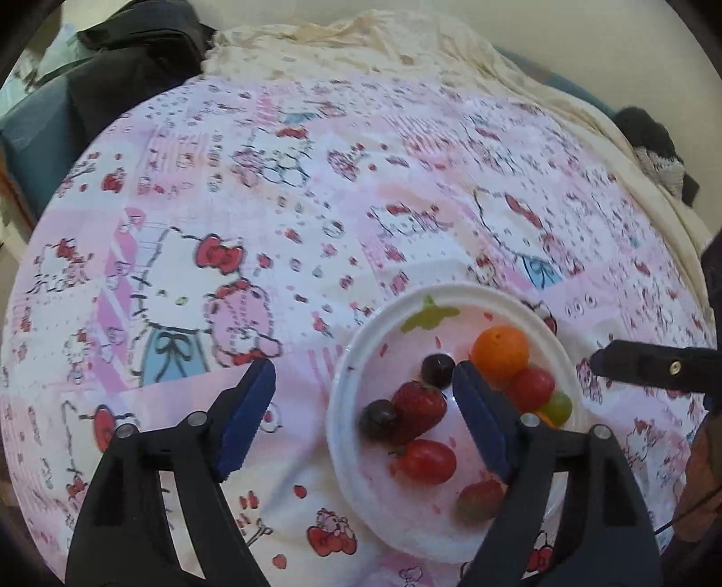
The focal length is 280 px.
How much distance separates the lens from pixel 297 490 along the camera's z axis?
0.124 meters

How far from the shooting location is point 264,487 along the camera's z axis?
4.75 inches

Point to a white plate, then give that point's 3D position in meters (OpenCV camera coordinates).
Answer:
[342, 375], at (-0.012, 0.048, 0.152)

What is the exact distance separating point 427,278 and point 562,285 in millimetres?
155

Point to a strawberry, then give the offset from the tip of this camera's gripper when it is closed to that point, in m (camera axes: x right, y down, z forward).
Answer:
(417,406), offset (0.031, 0.031, 0.016)

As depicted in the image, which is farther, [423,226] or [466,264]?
[423,226]

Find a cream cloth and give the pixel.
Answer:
(361, 40)

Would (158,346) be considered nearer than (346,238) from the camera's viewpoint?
Yes

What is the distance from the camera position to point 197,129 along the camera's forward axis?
0.913 ft

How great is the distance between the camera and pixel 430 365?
171 millimetres

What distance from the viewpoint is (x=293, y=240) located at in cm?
21.1

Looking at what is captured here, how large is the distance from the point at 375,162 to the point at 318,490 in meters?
0.312

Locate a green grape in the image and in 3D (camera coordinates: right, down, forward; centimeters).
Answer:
(557, 408), at (14.1, 8.6, 15.2)

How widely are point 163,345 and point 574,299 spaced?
35.3 centimetres

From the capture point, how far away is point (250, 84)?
46.5cm

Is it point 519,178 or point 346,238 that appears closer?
point 346,238

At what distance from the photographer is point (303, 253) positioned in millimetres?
206

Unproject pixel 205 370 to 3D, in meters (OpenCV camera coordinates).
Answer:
(-0.092, 0.047, 0.140)

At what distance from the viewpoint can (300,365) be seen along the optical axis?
0.155m

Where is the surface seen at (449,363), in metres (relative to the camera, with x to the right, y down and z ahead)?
(0.056, 0.048, 0.171)

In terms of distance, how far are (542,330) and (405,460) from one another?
0.152 metres
